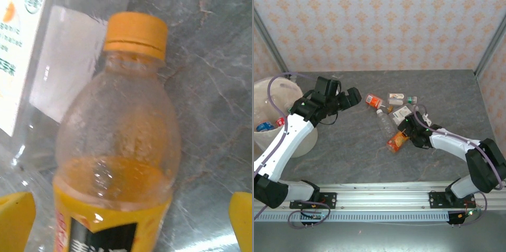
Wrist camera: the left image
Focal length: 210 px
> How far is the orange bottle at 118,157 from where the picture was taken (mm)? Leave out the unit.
88
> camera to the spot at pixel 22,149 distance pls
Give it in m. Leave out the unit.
0.118
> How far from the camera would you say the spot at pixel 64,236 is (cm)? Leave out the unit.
9.5
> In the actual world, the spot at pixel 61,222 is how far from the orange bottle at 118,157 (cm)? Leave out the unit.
4.2
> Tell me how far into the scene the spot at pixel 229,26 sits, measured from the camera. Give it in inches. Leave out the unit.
4.3
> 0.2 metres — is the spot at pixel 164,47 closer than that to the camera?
Yes
